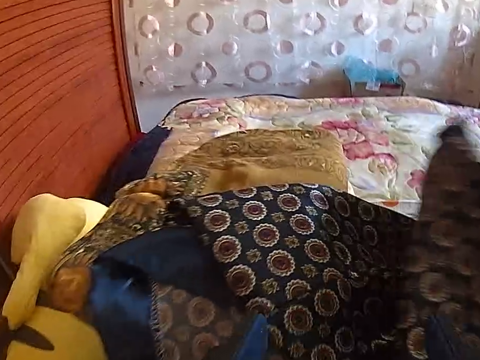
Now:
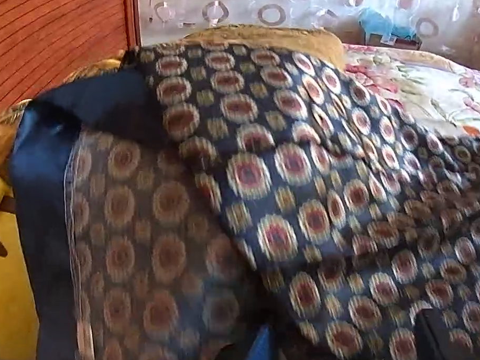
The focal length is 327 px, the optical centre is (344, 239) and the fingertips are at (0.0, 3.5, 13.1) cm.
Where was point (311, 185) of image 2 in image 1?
[340, 313]
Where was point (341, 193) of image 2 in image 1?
[362, 309]
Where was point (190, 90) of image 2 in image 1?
[240, 247]
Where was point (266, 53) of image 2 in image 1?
[289, 196]
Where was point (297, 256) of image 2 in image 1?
out of view
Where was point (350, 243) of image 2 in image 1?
[369, 345]
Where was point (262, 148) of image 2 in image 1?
[304, 295]
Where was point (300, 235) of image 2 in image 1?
[337, 351]
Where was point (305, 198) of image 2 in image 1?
[337, 326]
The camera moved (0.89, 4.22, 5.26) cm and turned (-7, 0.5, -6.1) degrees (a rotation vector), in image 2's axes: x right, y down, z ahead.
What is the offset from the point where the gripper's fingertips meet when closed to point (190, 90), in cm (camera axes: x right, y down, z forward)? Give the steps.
In image 1: (240, 247)
Lens distortion: too large to triangulate
Depth: about 11.3 cm
Right of the camera: about -6.3 cm
Down from the camera: about -6.1 cm
From the fingertips = (right, down, depth) - fingertips = (-6.3, -6.1, 11.3) - (0.0, 3.5, 13.1) = (-6.3, -9.6, -1.8) cm
Is that point where the fingertips would close? no
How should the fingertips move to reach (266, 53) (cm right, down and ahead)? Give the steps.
In image 1: (289, 196)
Lens distortion: too large to triangulate
Depth: about 14.0 cm
Right of the camera: about -3.9 cm
Down from the camera: about -9.2 cm
From the fingertips = (right, down, depth) - fingertips = (-3.9, -9.2, 14.0) - (0.0, 3.5, 13.1) = (-3.9, -12.7, 0.9) cm
Is that point where the fingertips would close? no
